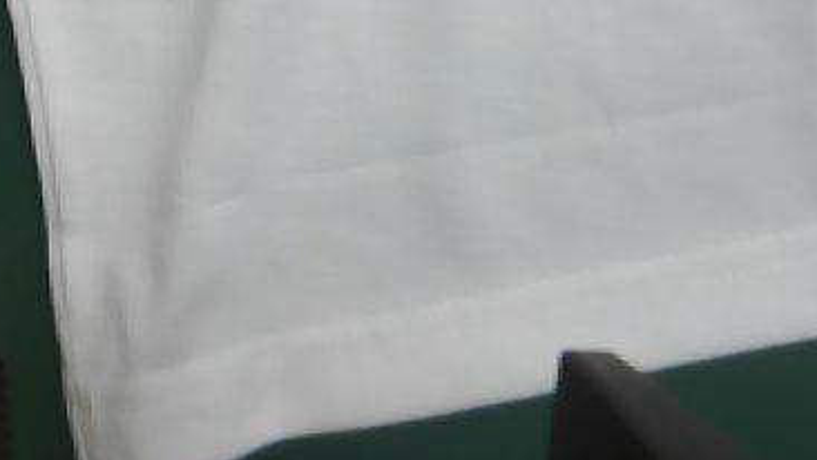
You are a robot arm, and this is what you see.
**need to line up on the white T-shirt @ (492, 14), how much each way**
Right: 0.042 m / up: 0.018 m

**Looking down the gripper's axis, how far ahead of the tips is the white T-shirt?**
Around 0.110 m

